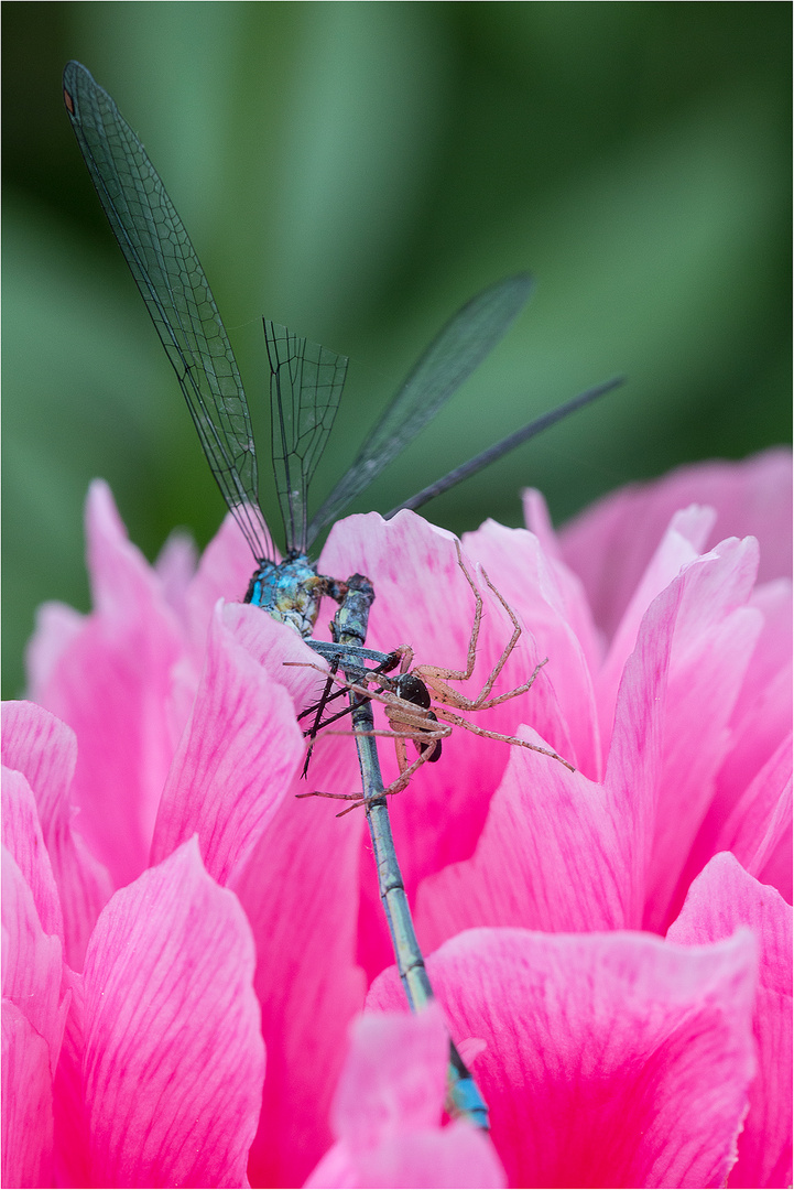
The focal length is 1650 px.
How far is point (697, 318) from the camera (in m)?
0.095
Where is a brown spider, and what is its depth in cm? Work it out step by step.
Pixel: (432, 701)
Endpoints: (298, 797), (520, 629)
Size in pixels = √((520 - 298)² + (797 - 629)²) = 278 px
Physical size ≈ 1.1 cm
Distance = focal length · physical size / size in pixels = 1650 · 1.1 / 278 = 6.5 cm
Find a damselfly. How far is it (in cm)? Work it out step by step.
Pixel: (291, 447)
Endpoints: (77, 62), (483, 1126)
Size in pixels = √((483 - 77)² + (1126 - 62)²) = 1139 px
Physical size ≈ 5.4 cm
Distance = focal length · physical size / size in pixels = 1650 · 5.4 / 1139 = 7.8 cm
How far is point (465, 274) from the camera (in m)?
0.096
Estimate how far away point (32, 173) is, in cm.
9.1
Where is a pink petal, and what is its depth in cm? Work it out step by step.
Pixel: (117, 698)
Endpoints: (99, 484), (120, 883)
Size in pixels = √((120 - 99)² + (883 - 484)²) = 400 px
Physical size ≈ 1.8 cm
Distance = focal length · physical size / size in pixels = 1650 · 1.8 / 400 = 7.4 cm
